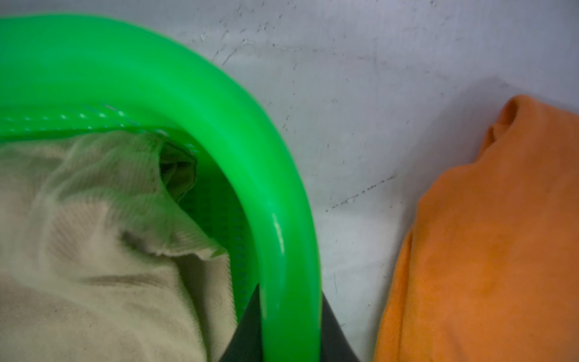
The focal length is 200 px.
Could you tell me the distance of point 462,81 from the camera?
0.131m

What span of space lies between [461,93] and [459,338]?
0.473 feet

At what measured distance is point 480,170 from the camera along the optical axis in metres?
0.116

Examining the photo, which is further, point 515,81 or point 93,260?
point 515,81

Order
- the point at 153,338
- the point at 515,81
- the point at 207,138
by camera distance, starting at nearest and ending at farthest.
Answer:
the point at 207,138
the point at 153,338
the point at 515,81

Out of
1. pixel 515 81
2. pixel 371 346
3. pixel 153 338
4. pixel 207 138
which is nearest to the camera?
pixel 207 138

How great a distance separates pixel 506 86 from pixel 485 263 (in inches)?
4.10

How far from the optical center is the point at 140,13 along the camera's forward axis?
5.57 inches

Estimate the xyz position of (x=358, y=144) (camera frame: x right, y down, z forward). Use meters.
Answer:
(0.050, -0.022, 0.141)

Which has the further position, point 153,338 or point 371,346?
point 371,346

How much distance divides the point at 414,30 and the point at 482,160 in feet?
0.282

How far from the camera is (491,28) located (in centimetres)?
12.6

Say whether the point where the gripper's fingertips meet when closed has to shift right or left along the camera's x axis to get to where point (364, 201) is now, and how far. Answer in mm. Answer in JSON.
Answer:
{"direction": "right", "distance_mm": 55}

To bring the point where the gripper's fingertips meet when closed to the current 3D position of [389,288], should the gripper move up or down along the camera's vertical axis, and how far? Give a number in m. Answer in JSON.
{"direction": "down", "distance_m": 0.025}

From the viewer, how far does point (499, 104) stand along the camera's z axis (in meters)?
0.130

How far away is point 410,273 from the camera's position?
0.425 ft

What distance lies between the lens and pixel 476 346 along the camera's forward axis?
125mm

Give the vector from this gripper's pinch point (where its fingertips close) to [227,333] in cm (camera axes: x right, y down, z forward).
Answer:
(-2.9, 1.9, 0.4)

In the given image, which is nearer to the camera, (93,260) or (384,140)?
(93,260)

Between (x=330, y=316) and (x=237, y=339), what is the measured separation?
1.26 inches

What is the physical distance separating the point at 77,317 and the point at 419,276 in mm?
189

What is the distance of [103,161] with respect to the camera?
7.4 centimetres

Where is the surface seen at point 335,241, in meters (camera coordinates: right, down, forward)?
(0.036, 0.043, 0.150)

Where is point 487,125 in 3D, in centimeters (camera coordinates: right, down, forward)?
(13.1, -3.3, 13.2)

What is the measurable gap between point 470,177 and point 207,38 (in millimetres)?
186

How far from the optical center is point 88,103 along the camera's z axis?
0.074 metres

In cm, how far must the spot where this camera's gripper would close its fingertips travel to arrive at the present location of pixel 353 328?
9.9
